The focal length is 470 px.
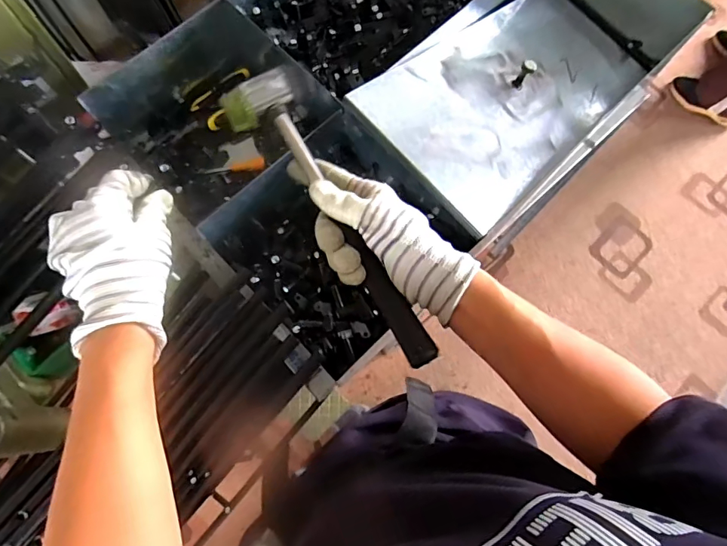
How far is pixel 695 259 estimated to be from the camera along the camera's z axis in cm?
143.1

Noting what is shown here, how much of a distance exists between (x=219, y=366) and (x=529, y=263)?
1229mm

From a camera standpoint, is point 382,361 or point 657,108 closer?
point 382,361

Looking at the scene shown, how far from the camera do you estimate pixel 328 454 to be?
40.8cm

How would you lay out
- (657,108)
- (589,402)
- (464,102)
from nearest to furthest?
(589,402)
(464,102)
(657,108)

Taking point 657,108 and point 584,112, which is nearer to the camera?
point 584,112

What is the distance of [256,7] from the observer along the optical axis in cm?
55.8

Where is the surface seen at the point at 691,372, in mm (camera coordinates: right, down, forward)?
(939, 284, 1331)

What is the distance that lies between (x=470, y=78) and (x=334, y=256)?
0.319m

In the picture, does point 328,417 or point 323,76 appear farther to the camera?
point 328,417

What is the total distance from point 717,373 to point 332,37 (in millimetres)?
1458

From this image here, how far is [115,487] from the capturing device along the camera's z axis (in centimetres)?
26.7

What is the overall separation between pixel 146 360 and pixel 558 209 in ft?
4.441

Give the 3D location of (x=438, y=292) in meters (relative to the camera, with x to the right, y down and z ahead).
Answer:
(0.053, 0.014, 0.331)

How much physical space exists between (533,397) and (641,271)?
1312 millimetres

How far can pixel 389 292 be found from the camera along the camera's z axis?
1.131ft

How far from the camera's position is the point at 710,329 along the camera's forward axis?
53.76 inches

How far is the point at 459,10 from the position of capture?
542 millimetres

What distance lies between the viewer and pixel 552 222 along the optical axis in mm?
1425

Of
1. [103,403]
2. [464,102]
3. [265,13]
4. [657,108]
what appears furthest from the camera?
[657,108]

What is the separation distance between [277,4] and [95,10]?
116.1 centimetres

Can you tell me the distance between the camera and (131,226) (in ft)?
1.076

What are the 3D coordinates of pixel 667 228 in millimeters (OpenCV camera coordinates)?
(951, -138, 1457)
